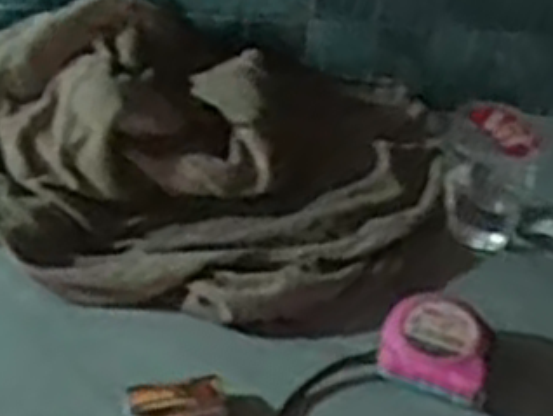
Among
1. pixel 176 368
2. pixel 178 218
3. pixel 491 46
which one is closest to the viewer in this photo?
pixel 176 368

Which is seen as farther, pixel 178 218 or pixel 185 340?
pixel 178 218

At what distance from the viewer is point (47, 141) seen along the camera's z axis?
912 millimetres

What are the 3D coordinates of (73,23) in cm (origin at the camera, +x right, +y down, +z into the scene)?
(-15.0, -13.7, 95.0)

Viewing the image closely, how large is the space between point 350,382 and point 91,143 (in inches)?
9.75

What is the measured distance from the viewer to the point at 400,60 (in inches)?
41.09

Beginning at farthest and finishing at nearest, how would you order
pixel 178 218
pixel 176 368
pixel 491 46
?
pixel 491 46 > pixel 178 218 > pixel 176 368

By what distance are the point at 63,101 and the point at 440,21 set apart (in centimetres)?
31.0

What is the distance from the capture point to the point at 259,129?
3.095 ft

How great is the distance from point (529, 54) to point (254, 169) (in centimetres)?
28.1

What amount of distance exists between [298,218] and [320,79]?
0.467ft

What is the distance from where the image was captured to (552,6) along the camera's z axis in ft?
3.38

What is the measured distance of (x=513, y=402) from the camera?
828 millimetres

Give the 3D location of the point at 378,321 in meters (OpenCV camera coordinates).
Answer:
(0.067, 0.075, 0.874)

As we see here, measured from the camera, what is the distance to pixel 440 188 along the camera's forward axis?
0.95m

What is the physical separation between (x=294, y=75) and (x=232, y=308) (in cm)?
23.2

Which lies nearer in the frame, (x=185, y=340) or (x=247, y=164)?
(x=185, y=340)

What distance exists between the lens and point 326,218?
92.0cm

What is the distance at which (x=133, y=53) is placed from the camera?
94.5 centimetres

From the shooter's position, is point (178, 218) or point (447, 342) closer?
point (447, 342)

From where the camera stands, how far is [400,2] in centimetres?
101.0

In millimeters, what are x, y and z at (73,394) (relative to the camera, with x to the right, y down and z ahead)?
(-127, 117, 813)

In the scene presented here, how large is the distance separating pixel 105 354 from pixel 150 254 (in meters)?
0.09
